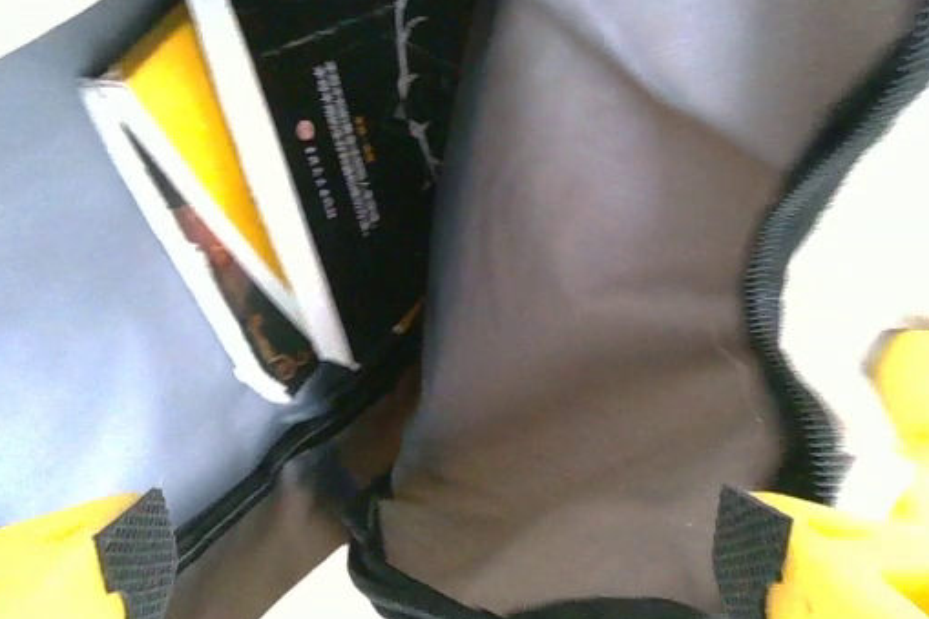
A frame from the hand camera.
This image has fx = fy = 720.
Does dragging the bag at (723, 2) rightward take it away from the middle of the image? yes
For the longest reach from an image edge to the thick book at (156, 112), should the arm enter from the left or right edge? right
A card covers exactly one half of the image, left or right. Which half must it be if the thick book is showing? right
